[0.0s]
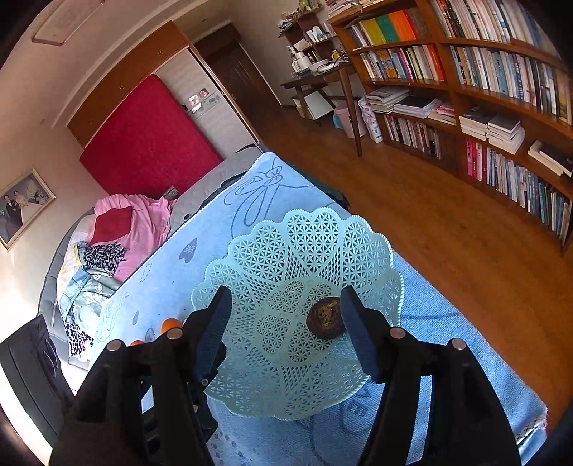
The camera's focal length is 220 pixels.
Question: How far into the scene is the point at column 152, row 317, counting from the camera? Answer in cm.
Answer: 37.3 centimeters

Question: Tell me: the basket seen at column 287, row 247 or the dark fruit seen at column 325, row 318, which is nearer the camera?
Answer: The dark fruit

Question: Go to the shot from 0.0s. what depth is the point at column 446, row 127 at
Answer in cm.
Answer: 86.5 centimeters

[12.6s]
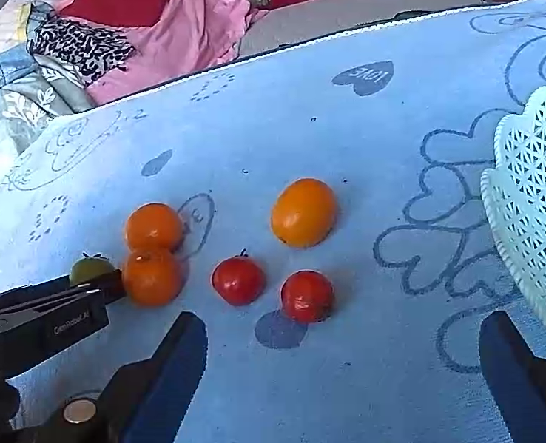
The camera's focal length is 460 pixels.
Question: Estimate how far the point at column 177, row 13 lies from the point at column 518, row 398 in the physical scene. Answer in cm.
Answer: 191.3 centimeters

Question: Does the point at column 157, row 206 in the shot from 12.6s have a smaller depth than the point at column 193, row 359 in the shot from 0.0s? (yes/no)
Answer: No

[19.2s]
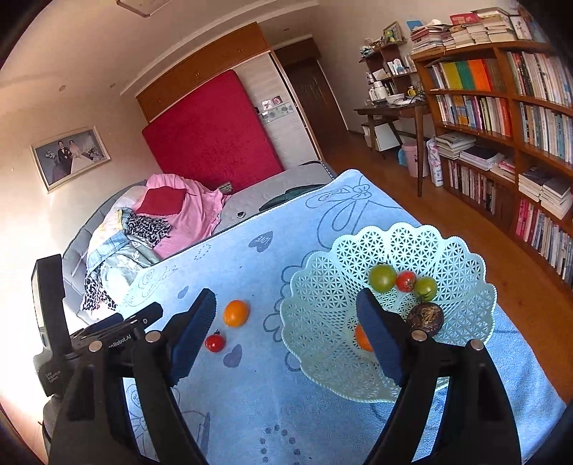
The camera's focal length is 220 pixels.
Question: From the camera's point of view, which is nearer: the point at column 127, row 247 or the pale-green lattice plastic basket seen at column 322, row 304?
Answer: The pale-green lattice plastic basket seen at column 322, row 304

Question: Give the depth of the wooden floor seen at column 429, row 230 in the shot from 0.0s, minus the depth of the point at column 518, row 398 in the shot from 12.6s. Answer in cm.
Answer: 84.5 centimeters

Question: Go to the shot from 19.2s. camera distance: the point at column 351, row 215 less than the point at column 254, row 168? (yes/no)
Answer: Yes

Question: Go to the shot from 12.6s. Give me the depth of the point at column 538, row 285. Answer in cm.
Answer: 13.5 centimeters

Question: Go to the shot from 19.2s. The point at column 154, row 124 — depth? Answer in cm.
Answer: 277.5 centimeters

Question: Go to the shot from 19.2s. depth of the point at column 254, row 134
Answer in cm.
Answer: 281.9 centimeters

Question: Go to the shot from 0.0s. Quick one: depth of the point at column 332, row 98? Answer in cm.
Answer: 225.6 centimeters

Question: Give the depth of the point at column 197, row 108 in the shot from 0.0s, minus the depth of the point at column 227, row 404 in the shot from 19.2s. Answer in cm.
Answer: 251.3 centimeters

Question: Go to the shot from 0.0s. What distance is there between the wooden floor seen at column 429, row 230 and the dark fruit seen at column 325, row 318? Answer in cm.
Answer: 102.4 centimeters

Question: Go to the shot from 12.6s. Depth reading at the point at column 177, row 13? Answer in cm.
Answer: 171.3 centimeters

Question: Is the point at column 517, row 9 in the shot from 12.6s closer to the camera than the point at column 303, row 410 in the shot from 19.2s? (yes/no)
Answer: No

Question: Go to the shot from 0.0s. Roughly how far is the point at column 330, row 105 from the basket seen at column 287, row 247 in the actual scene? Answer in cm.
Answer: 279.1 centimeters

